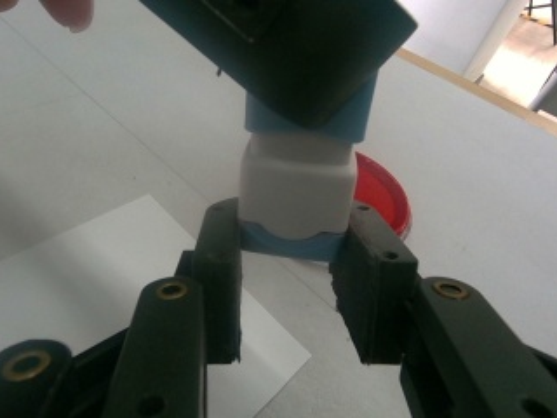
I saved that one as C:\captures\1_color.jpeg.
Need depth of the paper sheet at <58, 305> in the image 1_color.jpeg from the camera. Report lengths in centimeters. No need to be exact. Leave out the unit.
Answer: 13
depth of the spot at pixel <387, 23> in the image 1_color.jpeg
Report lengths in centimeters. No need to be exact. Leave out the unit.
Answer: 6
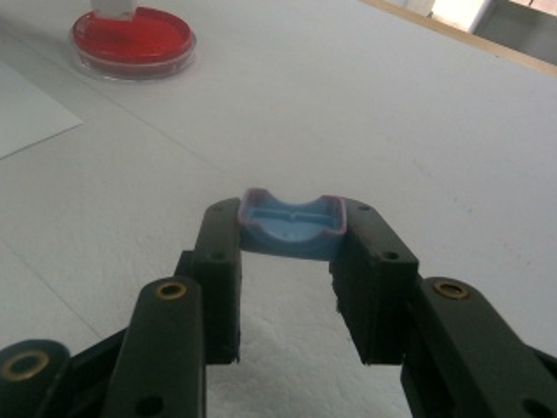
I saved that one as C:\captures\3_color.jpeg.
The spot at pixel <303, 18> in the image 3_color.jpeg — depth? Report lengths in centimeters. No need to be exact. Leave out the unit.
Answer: 34
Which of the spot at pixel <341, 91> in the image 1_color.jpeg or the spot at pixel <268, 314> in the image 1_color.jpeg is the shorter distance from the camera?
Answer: spot at pixel <341, 91> in the image 1_color.jpeg
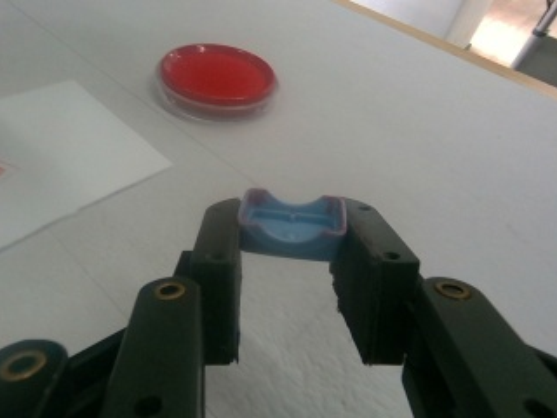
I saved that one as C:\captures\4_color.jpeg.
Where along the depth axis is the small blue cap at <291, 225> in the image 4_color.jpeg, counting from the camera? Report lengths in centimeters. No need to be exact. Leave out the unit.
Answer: 8
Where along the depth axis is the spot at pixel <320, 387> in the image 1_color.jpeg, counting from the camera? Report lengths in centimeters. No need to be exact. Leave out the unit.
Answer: 13
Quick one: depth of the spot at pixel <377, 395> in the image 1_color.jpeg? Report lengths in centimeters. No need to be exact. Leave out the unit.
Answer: 14
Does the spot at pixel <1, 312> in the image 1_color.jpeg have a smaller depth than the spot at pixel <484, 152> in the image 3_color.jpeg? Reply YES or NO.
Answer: YES
